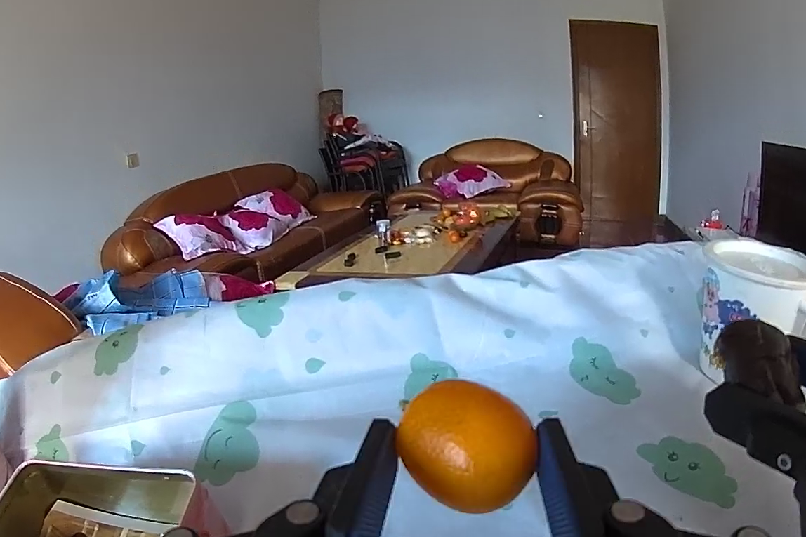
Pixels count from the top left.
how wide would u say the orange is
(1) 0.038 m
(2) 0.019 m
(3) 0.027 m
1
What's the camera's distance to the cloth?
(1) 0.634 m
(2) 0.136 m
(3) 0.294 m
3
Work out how far the cloth at (338, 348) is from the dark fruit at (759, 354).
(1) 0.083 m
(2) 0.257 m
(3) 0.146 m
(4) 0.452 m
2
